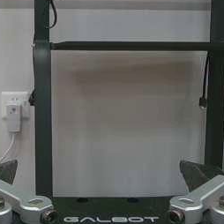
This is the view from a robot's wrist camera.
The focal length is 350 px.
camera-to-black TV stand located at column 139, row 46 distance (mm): 795
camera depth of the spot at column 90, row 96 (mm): 1105
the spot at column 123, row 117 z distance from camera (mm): 1137
